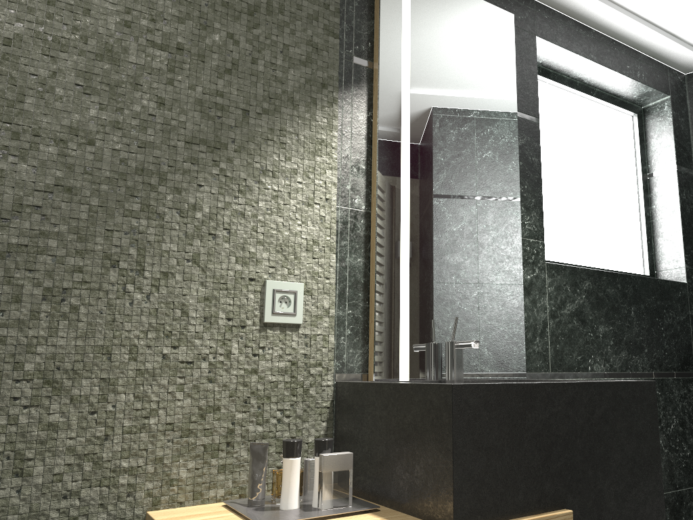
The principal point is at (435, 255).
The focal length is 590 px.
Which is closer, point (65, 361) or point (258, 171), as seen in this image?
point (65, 361)

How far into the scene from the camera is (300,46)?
2008mm

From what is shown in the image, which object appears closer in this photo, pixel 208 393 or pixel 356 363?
pixel 208 393

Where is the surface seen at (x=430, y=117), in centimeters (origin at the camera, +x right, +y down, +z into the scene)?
(-2, -52, 223)

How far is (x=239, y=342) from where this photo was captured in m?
1.73

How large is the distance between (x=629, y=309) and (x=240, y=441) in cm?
188

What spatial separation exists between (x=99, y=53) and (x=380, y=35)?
93cm

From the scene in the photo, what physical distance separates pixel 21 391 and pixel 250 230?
0.70 meters

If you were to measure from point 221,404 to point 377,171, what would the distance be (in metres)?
0.91

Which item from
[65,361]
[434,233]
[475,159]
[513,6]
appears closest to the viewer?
[65,361]

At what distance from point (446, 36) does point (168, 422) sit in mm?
1702

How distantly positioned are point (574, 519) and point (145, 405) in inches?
46.1

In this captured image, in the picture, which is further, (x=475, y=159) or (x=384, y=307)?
(x=475, y=159)

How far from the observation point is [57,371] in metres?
1.46

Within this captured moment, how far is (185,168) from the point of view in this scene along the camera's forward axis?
5.64ft

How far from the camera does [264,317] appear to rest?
5.82 feet

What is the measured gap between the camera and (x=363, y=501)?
1587mm

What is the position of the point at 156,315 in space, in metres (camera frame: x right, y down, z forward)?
(-0.76, 0.16, 1.61)

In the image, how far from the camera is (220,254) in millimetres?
1741

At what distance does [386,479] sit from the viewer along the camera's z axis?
1579mm

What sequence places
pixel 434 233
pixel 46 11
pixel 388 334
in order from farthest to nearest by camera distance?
pixel 434 233
pixel 388 334
pixel 46 11

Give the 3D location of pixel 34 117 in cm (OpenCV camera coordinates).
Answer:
(-103, -36, 152)

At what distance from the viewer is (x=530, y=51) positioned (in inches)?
106
